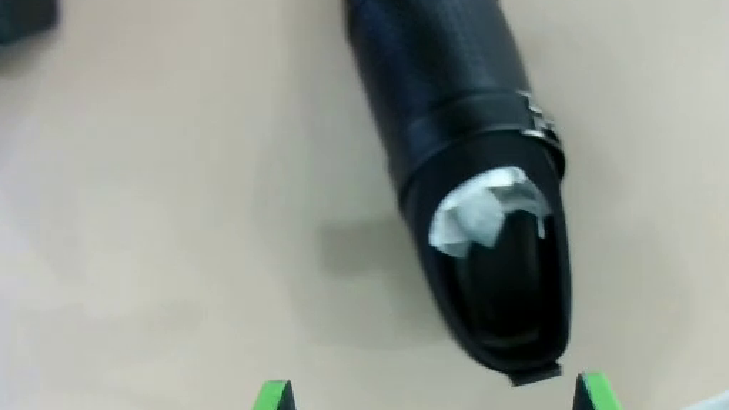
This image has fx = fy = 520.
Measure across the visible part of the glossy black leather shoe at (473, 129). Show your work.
Actual size ≈ 7.4 cm
Edges: (388, 156), (539, 110)
Apparent size = √((539 − 388)² + (156 − 110)²) = 158 px
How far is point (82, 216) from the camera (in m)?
0.297
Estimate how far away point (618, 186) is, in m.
0.312
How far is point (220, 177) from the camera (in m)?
0.298
